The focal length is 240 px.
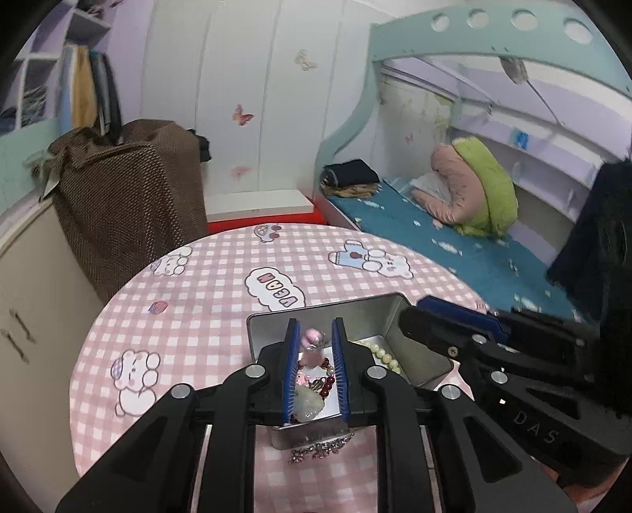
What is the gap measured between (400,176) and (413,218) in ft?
1.999

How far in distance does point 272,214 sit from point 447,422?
1.352m

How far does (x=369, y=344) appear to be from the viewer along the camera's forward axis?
238mm

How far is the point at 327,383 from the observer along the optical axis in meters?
0.206

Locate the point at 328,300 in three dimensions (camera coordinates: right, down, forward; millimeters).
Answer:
(14, 46, 305)

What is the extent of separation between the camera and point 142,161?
53.2 cm

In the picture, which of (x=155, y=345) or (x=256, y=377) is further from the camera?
(x=155, y=345)

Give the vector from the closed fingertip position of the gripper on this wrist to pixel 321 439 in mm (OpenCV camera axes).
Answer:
(3, 101, 24)

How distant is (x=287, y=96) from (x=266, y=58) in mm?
292

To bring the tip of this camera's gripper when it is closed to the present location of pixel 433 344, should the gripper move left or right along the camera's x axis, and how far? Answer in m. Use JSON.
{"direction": "right", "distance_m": 0.058}

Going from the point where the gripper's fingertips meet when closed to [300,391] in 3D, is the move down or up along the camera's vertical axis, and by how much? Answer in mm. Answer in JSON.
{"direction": "down", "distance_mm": 72}

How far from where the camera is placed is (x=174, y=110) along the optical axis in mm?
1003

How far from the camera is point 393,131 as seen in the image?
154.3cm

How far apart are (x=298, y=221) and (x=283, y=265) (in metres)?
1.017

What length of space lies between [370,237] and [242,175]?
1.235m

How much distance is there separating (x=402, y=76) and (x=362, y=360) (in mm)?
1883

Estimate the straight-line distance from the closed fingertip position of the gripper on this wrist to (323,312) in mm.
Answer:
73

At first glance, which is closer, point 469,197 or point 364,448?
point 364,448

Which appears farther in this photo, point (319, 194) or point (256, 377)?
point (319, 194)

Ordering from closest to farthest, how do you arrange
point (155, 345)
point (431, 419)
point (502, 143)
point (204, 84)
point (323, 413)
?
point (431, 419), point (323, 413), point (155, 345), point (204, 84), point (502, 143)

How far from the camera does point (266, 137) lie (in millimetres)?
1327

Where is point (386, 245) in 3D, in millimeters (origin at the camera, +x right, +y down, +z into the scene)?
(124, -34, 433)

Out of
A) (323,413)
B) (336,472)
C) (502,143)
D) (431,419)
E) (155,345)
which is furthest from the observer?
(502,143)

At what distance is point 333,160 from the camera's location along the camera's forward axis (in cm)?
154.9

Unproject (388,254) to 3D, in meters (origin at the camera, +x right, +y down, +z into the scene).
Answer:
(0.121, -0.017, 0.409)

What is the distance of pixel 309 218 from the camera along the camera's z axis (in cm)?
136.2

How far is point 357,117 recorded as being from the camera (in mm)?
1395
